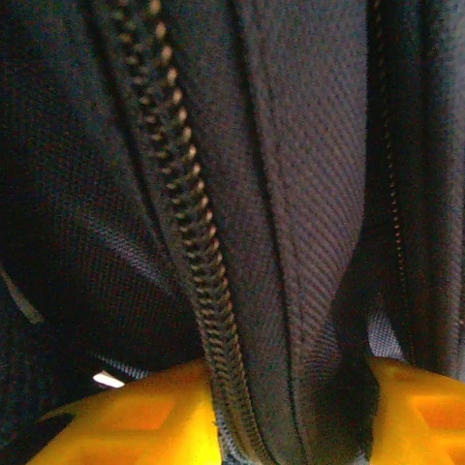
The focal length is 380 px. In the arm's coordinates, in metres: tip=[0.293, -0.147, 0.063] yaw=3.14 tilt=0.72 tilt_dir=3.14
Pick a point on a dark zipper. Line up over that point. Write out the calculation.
Dark zipper: pixel (139, 28)
Spot straight below the gripper: (295, 374)
Error right in the picture ≈ -0.026 m
Error up in the picture ≈ 0.074 m
Picture right, in the arm's axes = (cos(yaw), sin(yaw)) = (cos(3.14), sin(3.14)) = (-1.000, 0.002)
Picture up, in the arm's axes = (-sin(yaw), cos(yaw)) = (-0.002, -1.000)
Move = error right × picture right + error up × picture up = -0.026 × (-1.000, 0.002) + 0.074 × (-0.002, -1.000) = (0.026, -0.074) m
Target = tip + move = (0.293, -0.147) + (0.026, -0.074) = (0.319, -0.221) m
Length of the move = √(0.026² + (-0.074)²) = 0.078 m
Lined up to begin with (within 0.02 m)? 0.078 ≥ 0.02, so no
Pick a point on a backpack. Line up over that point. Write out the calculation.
Backpack: pixel (286, 191)
Spot straight below the gripper: (295, 374)
Error right in the picture ≈ -0.010 m
Error up in the picture ≈ 0.052 m
Picture right, in the arm's axes = (cos(yaw), sin(yaw)) = (cos(3.14), sin(3.14)) = (-1.000, 0.002)
Picture up, in the arm's axes = (-sin(yaw), cos(yaw)) = (-0.002, -1.000)
Move = error right × picture right + error up × picture up = -0.010 × (-1.000, 0.002) + 0.052 × (-0.002, -1.000) = (0.010, -0.052) m
Target = tip + move = (0.293, -0.147) + (0.010, -0.052) = (0.303, -0.199) m
Length of the move = √(0.010² + (-0.052)²) = 0.053 m
Lined up to begin with (within 0.02 m)? 0.053 ≥ 0.02, so no
